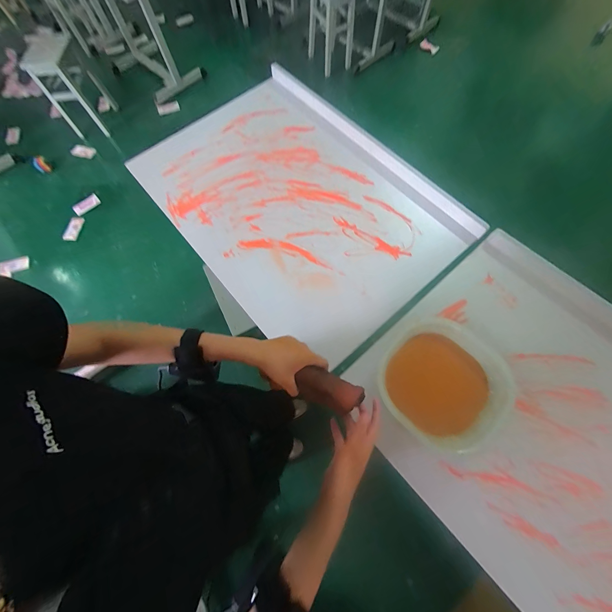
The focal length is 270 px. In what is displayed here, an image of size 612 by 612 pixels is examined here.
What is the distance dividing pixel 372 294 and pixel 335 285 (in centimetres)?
9.7

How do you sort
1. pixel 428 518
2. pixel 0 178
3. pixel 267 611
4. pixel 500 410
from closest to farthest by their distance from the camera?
pixel 267 611
pixel 500 410
pixel 428 518
pixel 0 178

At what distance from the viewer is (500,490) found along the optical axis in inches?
20.90

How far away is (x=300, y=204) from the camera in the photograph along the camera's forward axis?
0.804 m

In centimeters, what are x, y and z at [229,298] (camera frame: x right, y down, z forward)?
(-26.5, -2.6, 94.5)

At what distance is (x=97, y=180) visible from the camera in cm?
173.5

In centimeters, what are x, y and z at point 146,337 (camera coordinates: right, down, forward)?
(-20.7, 4.1, 35.4)

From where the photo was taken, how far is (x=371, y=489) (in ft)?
4.795

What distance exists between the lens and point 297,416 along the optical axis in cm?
121.6

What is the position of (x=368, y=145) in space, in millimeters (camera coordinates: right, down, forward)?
(195, -499, 849)

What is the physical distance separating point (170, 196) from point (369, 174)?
2.006 ft

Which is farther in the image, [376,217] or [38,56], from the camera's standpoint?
[38,56]

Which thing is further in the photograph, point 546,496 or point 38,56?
point 38,56

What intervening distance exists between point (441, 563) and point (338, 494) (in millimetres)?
1209

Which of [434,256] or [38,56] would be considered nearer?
[434,256]

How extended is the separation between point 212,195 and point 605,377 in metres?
1.087

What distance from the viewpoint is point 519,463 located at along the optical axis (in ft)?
1.761

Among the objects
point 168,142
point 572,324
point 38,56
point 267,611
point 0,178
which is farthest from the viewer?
point 0,178

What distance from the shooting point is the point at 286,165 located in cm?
85.4

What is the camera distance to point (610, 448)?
559mm

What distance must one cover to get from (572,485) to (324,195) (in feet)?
2.847

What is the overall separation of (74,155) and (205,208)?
1.716 meters

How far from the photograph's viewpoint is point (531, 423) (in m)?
0.569
